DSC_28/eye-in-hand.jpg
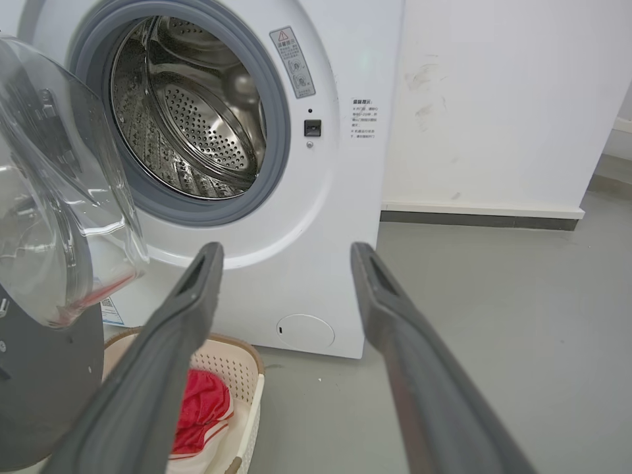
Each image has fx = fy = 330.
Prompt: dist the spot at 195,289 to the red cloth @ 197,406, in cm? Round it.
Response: 55 cm

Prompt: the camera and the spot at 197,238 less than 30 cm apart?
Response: no

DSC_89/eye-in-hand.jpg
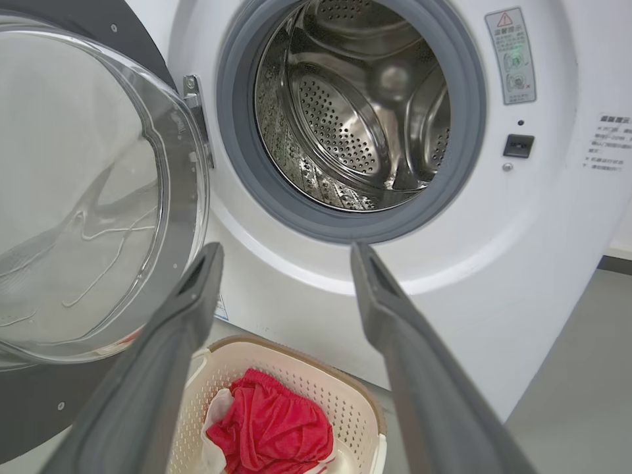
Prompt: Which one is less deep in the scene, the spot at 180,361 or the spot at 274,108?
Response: the spot at 180,361

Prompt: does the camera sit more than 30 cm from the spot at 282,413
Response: yes

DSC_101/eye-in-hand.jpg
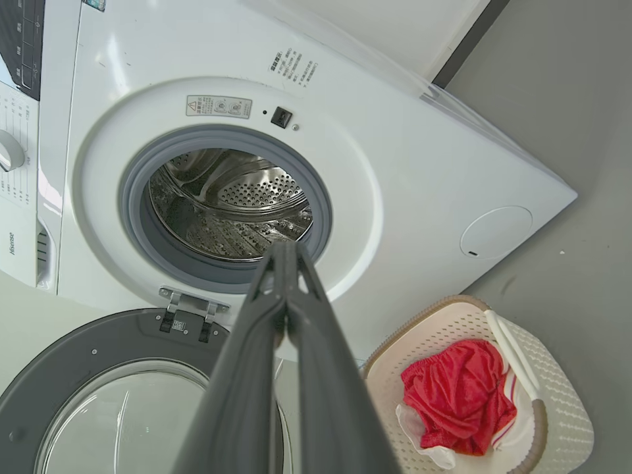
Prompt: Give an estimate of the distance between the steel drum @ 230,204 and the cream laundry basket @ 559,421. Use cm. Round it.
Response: 83 cm

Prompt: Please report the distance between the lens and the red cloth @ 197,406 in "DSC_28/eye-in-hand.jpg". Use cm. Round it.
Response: 53 cm

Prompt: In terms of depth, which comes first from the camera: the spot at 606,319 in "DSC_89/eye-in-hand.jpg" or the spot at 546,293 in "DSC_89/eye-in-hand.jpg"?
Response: the spot at 546,293 in "DSC_89/eye-in-hand.jpg"

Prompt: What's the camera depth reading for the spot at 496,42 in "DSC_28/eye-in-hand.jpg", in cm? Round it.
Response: 86 cm

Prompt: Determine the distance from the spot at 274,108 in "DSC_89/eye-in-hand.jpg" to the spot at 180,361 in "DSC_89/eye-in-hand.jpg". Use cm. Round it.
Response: 76 cm

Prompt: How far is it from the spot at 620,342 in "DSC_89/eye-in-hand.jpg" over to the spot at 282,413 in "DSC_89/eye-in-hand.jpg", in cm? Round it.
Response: 73 cm

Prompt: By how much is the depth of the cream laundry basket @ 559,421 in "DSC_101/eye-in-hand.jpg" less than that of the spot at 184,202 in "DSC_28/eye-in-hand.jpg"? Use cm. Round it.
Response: 19 cm

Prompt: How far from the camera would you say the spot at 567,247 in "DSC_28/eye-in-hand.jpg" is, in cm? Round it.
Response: 104 cm

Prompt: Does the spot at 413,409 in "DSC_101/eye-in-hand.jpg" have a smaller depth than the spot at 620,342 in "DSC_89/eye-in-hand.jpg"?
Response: yes

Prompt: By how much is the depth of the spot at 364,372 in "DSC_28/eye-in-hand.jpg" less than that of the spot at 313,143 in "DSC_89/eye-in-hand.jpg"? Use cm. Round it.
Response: 16 cm

